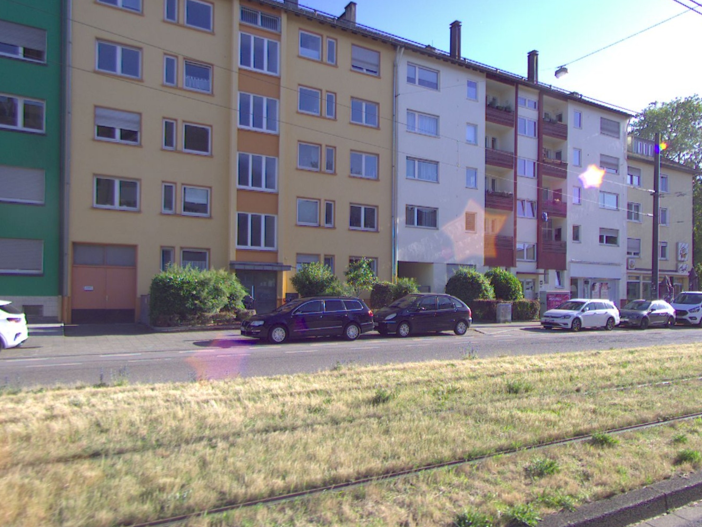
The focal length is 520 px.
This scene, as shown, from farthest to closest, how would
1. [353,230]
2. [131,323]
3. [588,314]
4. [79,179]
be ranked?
[353,230]
[588,314]
[79,179]
[131,323]

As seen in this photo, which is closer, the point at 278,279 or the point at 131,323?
the point at 131,323

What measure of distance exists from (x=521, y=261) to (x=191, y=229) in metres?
22.2

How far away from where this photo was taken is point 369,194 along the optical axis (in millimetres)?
29731

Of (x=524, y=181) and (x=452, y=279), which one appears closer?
(x=452, y=279)

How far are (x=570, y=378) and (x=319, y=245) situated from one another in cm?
2131

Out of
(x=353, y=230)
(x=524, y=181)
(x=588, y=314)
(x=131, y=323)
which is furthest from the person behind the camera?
(x=524, y=181)

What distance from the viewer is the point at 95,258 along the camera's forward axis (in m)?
23.2

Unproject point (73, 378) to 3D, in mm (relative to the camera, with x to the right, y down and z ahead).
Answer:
(-4618, 1848, 8806)

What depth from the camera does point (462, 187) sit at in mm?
33102

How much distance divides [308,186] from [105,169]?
9598 mm

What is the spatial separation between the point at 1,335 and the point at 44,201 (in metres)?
10.4

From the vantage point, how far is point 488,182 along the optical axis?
3617 cm

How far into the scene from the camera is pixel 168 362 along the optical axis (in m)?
10.9

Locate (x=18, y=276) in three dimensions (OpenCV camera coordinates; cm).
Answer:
(-1346, 54, 2163)

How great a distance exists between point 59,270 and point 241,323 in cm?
1016

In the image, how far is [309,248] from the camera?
91.1 feet

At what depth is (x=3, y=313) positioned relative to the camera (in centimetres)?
1368

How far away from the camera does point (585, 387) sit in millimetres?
6737

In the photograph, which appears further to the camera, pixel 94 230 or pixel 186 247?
pixel 186 247

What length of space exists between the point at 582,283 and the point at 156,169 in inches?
1205

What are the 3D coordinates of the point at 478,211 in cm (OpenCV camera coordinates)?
(833, -327, 3366)

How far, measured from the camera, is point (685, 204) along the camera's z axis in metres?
46.6
